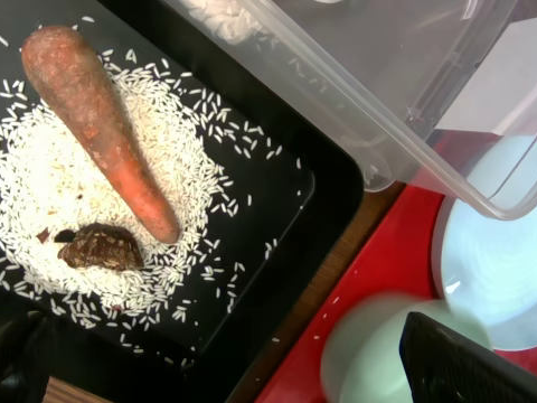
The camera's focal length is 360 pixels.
The physical width of the small brown food scrap located at (104, 245) comes out to 23 millimeters.
The true length of the small brown food scrap located at (104, 245), not its pixel size, is 37 millimeters.
Taking depth into account, the red serving tray located at (389, 268) and the small brown food scrap located at (104, 245) are 203 millimeters apart.
The red serving tray located at (389, 268) is at a depth of 270 millimeters.
